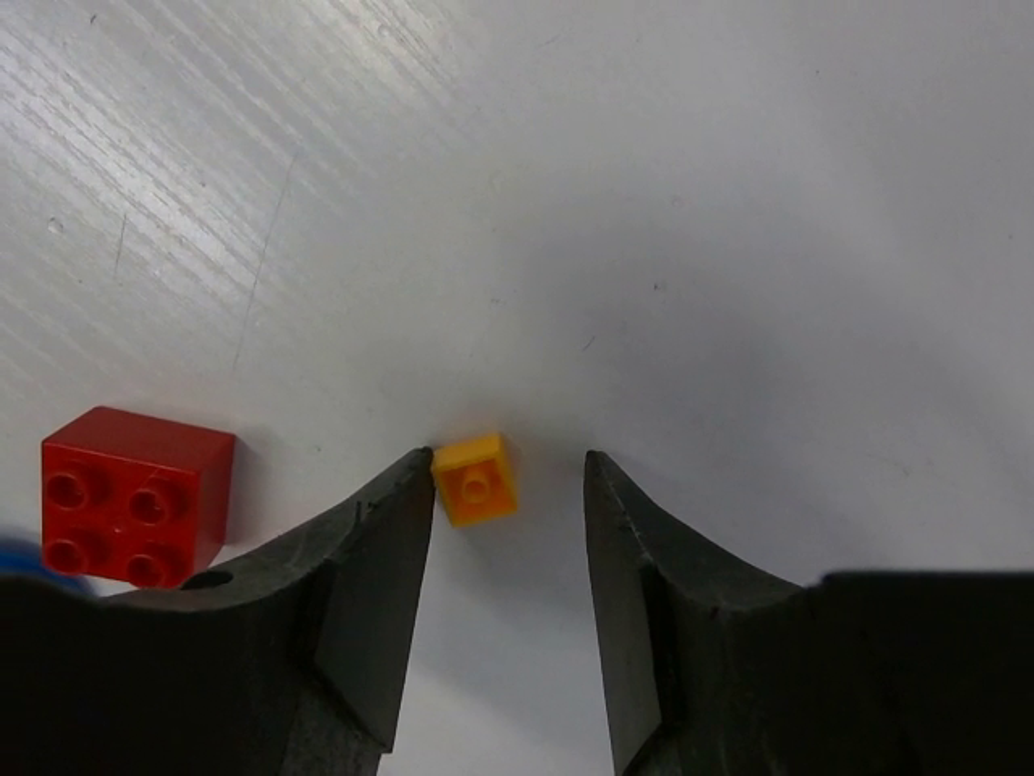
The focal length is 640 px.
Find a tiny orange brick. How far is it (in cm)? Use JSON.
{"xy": [479, 480], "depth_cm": 14.2}
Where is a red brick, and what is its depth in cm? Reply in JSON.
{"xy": [138, 495], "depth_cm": 12.9}
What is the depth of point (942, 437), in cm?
15.2
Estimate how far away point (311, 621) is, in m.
0.069
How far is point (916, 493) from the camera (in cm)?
15.7
